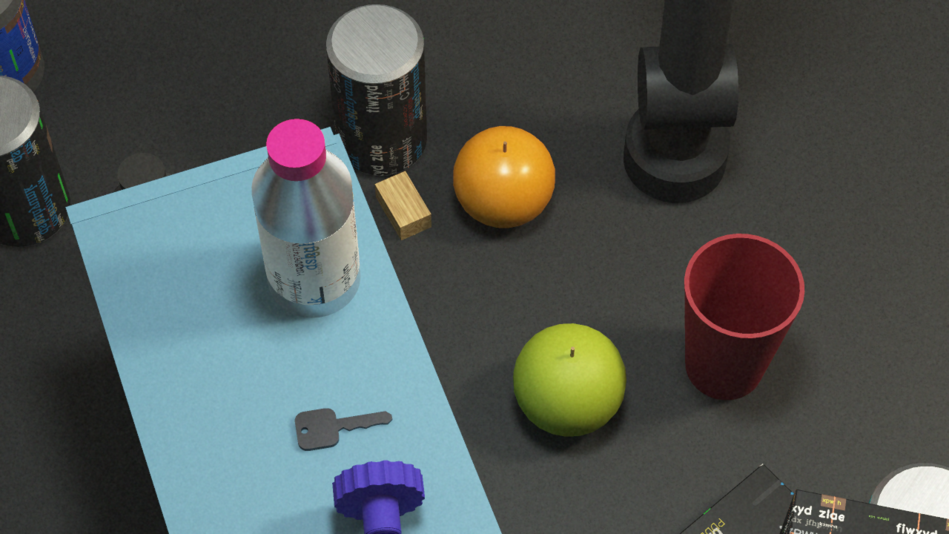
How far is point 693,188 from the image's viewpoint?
135.0 cm

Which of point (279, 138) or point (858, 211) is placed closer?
point (279, 138)

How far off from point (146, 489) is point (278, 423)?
0.232 m

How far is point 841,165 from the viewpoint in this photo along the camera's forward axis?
1.385 m

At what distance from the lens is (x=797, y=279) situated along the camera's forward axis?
121.2 centimetres

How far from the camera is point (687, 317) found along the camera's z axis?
1224 mm

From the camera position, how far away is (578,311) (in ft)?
4.343

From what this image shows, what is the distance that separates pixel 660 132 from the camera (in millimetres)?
1326

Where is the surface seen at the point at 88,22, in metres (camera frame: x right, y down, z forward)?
(-0.292, -0.185, 1.448)

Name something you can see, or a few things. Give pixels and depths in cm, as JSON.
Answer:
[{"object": "key", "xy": [331, 426], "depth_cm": 105.4}, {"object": "block", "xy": [403, 205], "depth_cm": 134.6}]

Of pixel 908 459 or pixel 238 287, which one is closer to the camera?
pixel 238 287

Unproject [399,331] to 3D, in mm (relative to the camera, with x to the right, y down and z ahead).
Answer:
(-43, 36, 1088)

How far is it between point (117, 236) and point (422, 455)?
0.747ft

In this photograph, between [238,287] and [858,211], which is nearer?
[238,287]

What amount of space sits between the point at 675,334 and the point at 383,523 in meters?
0.381

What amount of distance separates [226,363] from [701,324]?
0.309 meters

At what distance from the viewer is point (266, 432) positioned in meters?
1.056

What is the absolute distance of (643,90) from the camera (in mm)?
1294
